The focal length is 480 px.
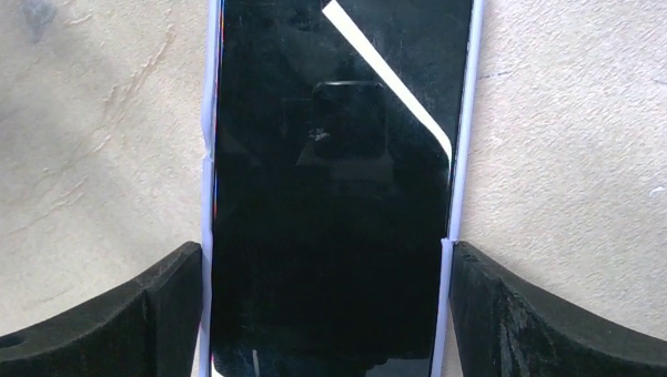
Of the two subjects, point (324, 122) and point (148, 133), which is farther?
point (148, 133)

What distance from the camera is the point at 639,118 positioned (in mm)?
132

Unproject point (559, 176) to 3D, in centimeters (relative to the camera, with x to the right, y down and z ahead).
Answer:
(6.6, -0.3, 14.0)

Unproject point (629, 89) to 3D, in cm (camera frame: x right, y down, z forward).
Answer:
(8.1, -2.7, 13.2)

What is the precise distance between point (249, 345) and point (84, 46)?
128 millimetres

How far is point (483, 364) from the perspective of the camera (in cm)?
11.1

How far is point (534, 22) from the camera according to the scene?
13.7cm

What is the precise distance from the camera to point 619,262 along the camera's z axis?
0.453ft

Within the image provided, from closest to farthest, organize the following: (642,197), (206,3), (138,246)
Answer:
1. (642,197)
2. (206,3)
3. (138,246)

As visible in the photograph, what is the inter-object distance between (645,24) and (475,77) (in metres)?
0.046

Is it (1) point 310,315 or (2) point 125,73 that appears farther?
(2) point 125,73

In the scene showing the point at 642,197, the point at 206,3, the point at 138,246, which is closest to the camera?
the point at 642,197

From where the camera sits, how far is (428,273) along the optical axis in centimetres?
14.0

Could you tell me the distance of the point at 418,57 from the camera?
134 millimetres

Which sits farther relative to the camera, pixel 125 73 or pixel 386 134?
pixel 125 73

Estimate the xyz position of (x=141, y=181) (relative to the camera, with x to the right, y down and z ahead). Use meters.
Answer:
(-0.073, -0.003, 0.183)

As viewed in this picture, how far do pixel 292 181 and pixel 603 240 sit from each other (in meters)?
0.092

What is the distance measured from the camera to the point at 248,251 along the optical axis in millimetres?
142

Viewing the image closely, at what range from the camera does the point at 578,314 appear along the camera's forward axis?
0.294 feet

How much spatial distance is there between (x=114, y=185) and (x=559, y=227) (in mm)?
159

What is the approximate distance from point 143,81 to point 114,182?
0.135 feet

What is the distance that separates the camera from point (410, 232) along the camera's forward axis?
0.139 m

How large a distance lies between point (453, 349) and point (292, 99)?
9.5 centimetres
